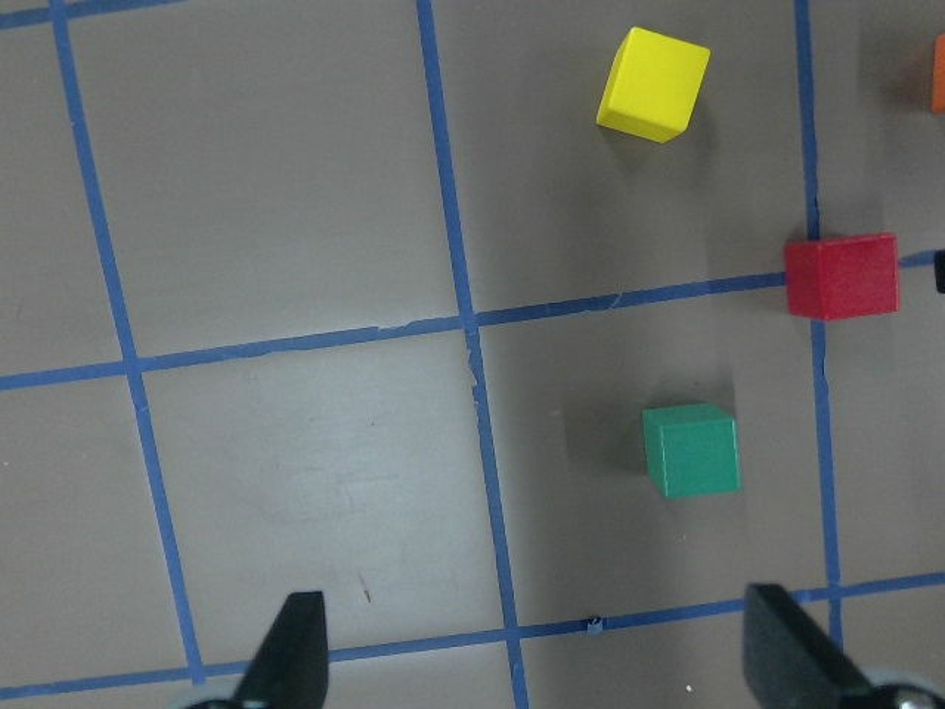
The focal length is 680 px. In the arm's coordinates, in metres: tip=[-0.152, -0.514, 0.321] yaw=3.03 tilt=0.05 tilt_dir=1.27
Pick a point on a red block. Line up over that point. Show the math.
Red block: pixel (842, 279)
Going straight down, the gripper lands at: (498, 366)
Gap right in the picture: about 0.213 m
Gap up in the picture: about 0.061 m
Picture right, in the arm's axes = (cos(yaw), sin(yaw)) = (cos(3.03), sin(3.03)) = (-0.994, 0.111)
Picture up, in the arm's axes = (-sin(yaw), cos(yaw)) = (-0.111, -0.994)
Move = gap right * picture right + gap up * picture up = 0.213 * (-0.994, 0.111) + 0.061 * (-0.111, -0.994) = (-0.218, -0.037) m
Target = tip + move = (-0.152, -0.514) + (-0.218, -0.037) = (-0.370, -0.551) m
Length of the move = sqrt((-0.218)^2 + (-0.037)^2) = 0.221 m
Lined up before moving (within 0.02 m)? 0.221 >= 0.02, so no
